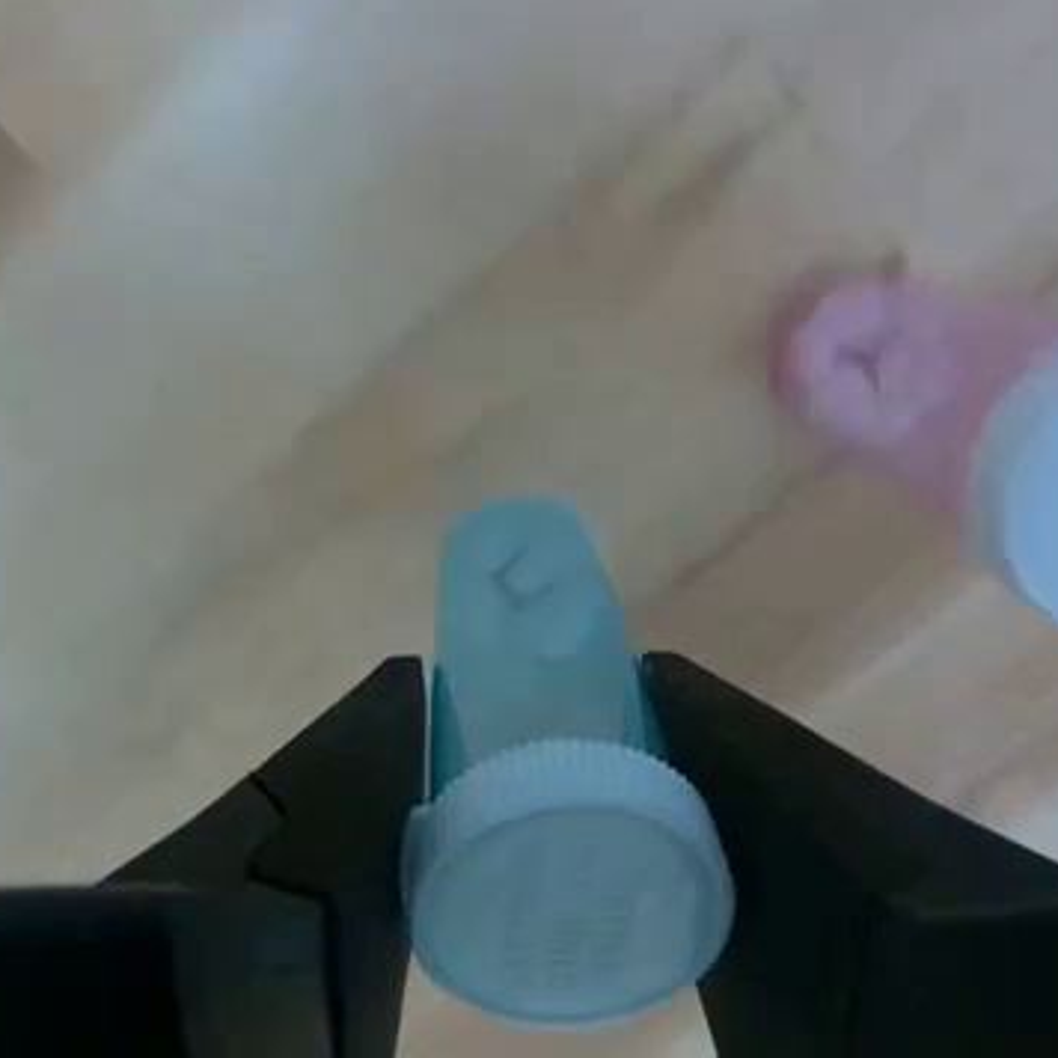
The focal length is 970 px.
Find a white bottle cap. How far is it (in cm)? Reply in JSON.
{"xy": [563, 869], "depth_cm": 7.3}
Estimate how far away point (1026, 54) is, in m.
0.129
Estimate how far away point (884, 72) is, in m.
0.130
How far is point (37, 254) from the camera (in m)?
0.136
